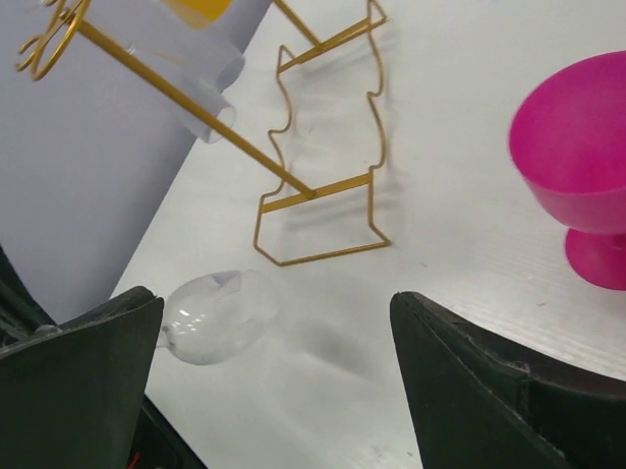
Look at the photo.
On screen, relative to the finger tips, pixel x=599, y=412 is lower.
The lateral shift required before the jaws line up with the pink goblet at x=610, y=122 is 8 in right.
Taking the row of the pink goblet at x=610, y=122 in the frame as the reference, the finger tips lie below it.
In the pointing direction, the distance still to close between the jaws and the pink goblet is 5 in.
